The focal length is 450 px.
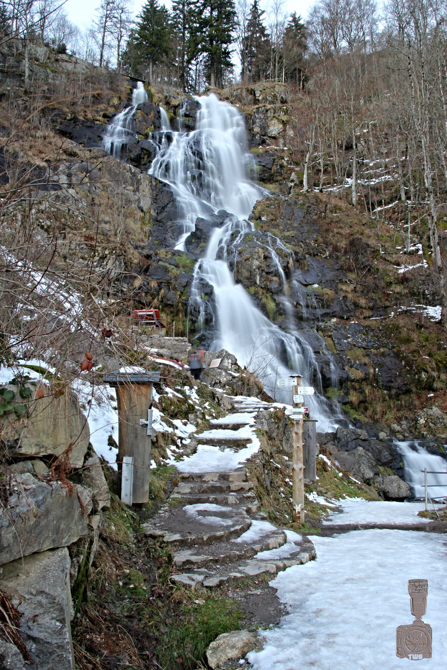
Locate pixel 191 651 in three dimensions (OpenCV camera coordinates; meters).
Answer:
(-0.24, 2.34, 3.31)

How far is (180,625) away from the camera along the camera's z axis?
3.53m

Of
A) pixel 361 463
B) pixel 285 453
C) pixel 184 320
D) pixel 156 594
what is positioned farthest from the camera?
pixel 184 320

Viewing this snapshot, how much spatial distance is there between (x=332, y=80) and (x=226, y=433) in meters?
30.4

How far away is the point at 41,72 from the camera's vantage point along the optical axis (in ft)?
93.6

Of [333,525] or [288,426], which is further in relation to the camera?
[288,426]

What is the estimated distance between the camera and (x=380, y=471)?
1306 cm

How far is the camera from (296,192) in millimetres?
27797

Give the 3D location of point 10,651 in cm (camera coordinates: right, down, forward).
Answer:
(-107, 160, 226)

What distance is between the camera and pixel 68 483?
3217mm

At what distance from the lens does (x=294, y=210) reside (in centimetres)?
2511

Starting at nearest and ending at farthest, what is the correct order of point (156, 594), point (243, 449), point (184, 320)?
1. point (156, 594)
2. point (243, 449)
3. point (184, 320)

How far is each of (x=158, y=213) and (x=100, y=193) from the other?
3.31 metres

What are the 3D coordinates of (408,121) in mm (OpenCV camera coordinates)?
(10601, -12276, 25719)

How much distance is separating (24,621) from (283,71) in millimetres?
43249

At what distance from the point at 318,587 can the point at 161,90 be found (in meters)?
34.4

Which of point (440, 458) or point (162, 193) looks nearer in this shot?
point (440, 458)

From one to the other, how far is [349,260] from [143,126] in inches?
612

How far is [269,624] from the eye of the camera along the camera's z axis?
358 cm

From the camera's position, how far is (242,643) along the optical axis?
3236mm

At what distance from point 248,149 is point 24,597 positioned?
3230cm

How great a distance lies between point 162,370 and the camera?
29.9 feet

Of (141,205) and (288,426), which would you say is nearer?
(288,426)
